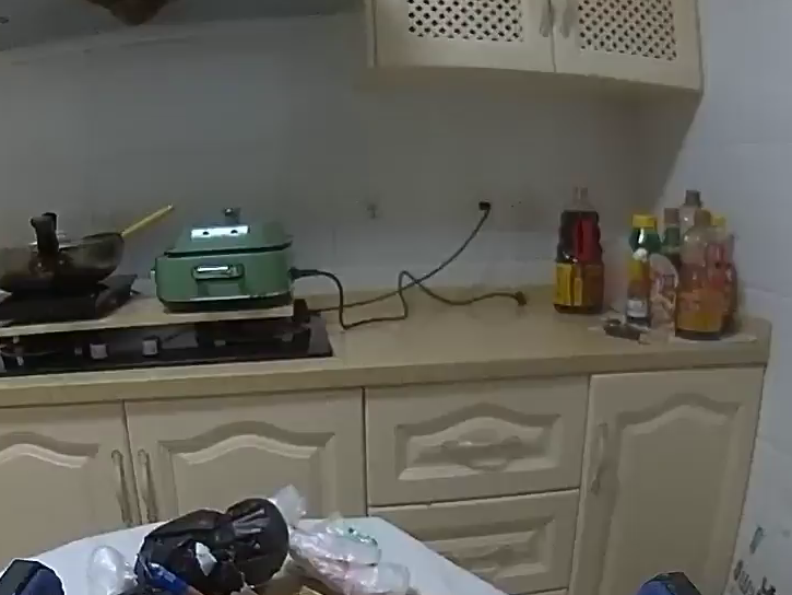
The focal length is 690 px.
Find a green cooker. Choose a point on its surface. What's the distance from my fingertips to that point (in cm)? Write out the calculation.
Where the fingertips would meet: at (341, 555), depth ≈ 13.1 cm
Green cooker: at (231, 261), depth ≈ 107.7 cm
Ahead = object depth - fingertip depth = 107.7 - 13.1 = 94.6 cm
Right of the fingertips ≈ -17.7 cm
Down from the fingertips ≈ -21.6 cm
Straight-line distance = √(ahead² + right² + down²) = √(94.6² + (-17.7)² + (-21.6)²) = 98.6 cm
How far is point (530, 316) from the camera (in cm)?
135.7
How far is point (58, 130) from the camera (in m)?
1.403
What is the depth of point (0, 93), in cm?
136.4
